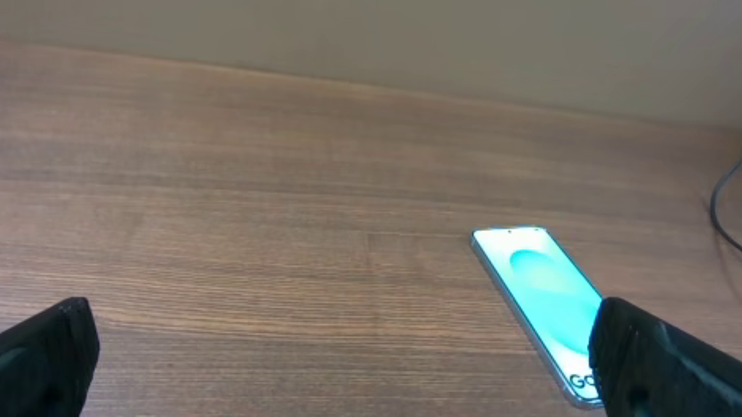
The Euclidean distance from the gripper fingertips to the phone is 0.300 m.
